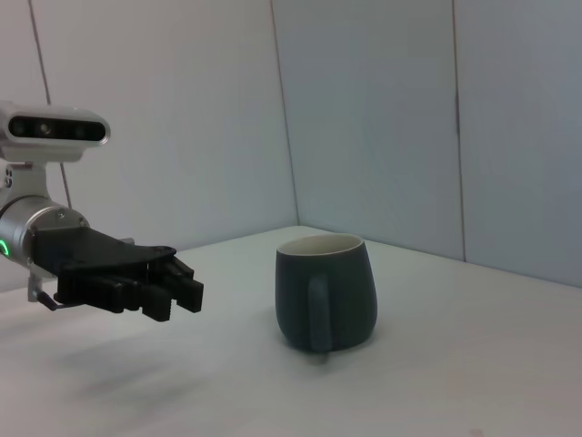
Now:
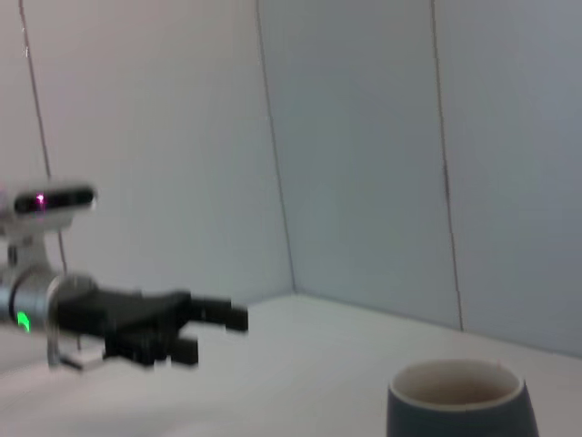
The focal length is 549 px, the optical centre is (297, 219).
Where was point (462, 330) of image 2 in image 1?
[464, 261]
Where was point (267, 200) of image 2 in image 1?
[272, 131]
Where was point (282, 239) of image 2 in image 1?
[286, 172]
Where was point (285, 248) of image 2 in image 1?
[289, 181]
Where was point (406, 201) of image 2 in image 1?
[414, 132]
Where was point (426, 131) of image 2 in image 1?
[438, 57]
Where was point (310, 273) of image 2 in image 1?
[314, 206]
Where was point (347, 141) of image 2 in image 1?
[356, 68]
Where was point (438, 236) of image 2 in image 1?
[446, 168]
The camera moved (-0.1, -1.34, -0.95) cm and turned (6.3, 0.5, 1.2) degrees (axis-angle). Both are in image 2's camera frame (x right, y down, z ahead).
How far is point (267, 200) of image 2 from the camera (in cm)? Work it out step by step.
Same point in image 1: (272, 131)
Lens distortion: small
Without the rotation = (272, 131) rotated by (-6.3, -0.5, -1.2) degrees = (266, 193)
Disparity in y = 193 - 200 = -7 px, too small to triangulate
Depth by eye: about 99.7 cm
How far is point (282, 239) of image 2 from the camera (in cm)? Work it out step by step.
Same point in image 1: (286, 172)
Lens distortion: small
Without the rotation = (286, 172) rotated by (-6.3, -0.5, -1.2) degrees = (281, 233)
Disparity in y = 233 - 239 = -6 px, too small to triangulate
Depth by eye: about 101.4 cm
